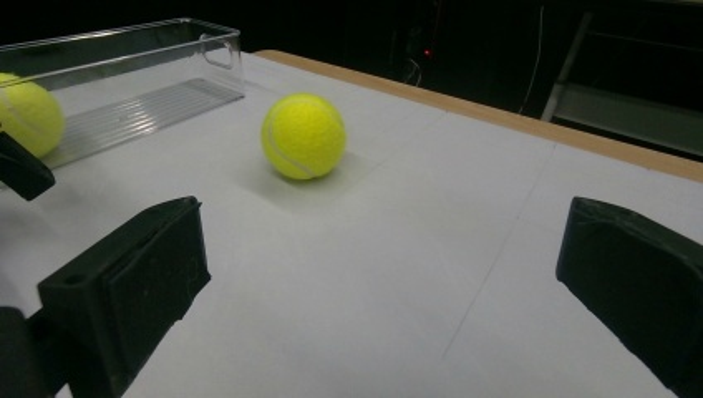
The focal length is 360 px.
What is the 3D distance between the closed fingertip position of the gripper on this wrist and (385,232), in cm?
13.4

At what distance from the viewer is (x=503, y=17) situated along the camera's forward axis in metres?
1.40

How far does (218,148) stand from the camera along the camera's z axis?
32.7 cm

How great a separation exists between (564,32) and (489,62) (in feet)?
0.92

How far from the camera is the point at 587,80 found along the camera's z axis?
137.2 centimetres

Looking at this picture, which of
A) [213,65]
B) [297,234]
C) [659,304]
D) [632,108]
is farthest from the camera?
[632,108]

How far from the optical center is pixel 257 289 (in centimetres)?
20.4

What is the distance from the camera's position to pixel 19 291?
0.20 meters

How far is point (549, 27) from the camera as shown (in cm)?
134.2

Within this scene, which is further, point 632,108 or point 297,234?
point 632,108

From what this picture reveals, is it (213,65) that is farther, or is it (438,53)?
(438,53)

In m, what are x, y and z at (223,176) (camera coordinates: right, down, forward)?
(-0.103, -0.018, 0.291)

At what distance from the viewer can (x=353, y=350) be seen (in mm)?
176

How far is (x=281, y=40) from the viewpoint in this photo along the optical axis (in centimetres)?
118.9

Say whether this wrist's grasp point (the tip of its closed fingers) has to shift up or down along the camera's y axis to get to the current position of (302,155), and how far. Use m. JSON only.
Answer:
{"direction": "up", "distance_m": 0.038}

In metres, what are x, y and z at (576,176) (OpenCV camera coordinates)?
(0.197, -0.019, 0.313)

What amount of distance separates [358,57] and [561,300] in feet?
4.51

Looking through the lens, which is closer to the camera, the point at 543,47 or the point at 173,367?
the point at 173,367

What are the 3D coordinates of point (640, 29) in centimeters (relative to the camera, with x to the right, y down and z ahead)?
(99.8, -58.5, 123.3)

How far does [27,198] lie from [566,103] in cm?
166.7

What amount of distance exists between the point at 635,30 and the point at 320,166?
1.51 m

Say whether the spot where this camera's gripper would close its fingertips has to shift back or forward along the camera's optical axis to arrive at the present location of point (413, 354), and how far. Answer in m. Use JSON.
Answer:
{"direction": "forward", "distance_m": 0.064}

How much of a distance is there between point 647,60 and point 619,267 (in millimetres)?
1623

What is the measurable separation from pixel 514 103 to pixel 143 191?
1.57m

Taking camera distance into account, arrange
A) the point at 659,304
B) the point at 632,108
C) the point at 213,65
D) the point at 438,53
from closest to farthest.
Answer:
the point at 659,304 < the point at 213,65 < the point at 632,108 < the point at 438,53

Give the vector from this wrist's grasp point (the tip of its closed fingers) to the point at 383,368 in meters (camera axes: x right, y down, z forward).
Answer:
(0.007, 0.074, 0.057)

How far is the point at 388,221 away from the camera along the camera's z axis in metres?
0.26
